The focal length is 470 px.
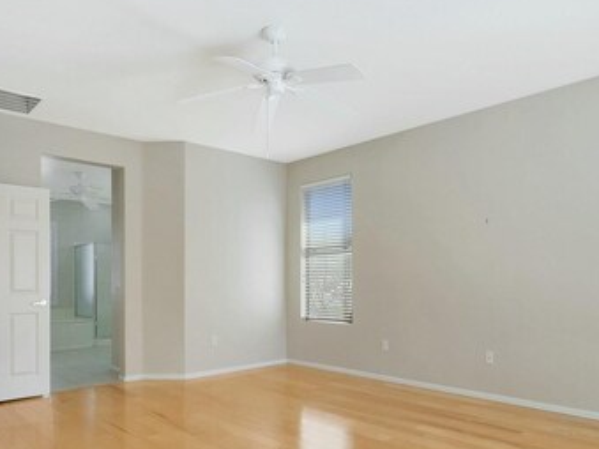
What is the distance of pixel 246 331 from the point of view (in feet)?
19.7

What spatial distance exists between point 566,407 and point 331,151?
3.91 meters

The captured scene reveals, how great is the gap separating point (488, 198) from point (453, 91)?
41.8 inches

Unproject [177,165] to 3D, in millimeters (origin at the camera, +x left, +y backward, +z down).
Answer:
(1425, -5723, -662)

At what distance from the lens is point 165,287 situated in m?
5.57

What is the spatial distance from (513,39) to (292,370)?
4.28 m

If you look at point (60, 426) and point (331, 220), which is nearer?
point (60, 426)

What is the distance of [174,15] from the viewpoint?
3048 mm

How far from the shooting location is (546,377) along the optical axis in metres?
3.84

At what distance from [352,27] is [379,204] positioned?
8.48 feet

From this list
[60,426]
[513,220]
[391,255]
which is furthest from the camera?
[391,255]

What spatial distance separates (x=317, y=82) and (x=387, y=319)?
291 cm

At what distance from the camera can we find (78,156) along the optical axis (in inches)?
206

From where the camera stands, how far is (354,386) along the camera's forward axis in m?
4.86

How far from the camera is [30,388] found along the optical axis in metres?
4.47

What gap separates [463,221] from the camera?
4638mm

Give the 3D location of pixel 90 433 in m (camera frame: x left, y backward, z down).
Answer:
(1.55, -3.39, 1.58)

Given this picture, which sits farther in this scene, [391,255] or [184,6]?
[391,255]

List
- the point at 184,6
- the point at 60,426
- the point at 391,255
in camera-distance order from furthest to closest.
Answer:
the point at 391,255 > the point at 60,426 > the point at 184,6

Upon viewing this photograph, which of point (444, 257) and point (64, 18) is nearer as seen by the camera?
point (64, 18)

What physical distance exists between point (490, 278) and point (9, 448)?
4.11 metres

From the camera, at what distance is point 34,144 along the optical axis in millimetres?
4966

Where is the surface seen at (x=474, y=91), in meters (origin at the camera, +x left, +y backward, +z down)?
(-1.54, -4.19, -1.14)
